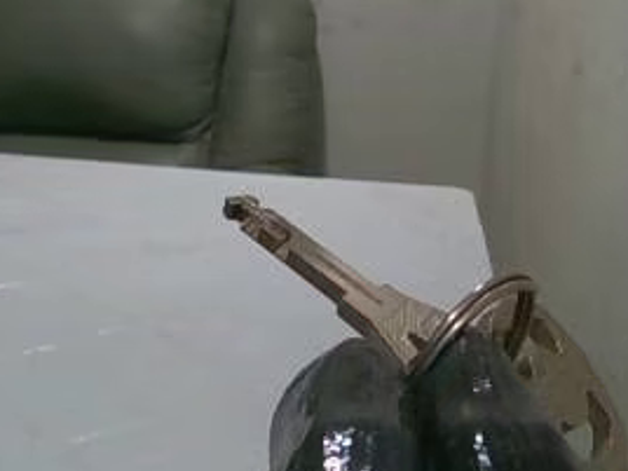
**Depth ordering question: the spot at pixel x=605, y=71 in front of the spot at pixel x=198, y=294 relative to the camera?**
nope

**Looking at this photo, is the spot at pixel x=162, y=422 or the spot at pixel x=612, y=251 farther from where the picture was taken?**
the spot at pixel x=612, y=251

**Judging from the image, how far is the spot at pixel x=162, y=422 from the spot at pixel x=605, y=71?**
around 24.7 in

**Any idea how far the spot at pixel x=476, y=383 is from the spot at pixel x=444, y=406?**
around 0.2 in

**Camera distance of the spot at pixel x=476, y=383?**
around 3.2 in

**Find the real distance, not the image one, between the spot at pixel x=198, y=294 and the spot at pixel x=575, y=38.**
around 24.1 in

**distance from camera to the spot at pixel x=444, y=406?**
around 3.1 in

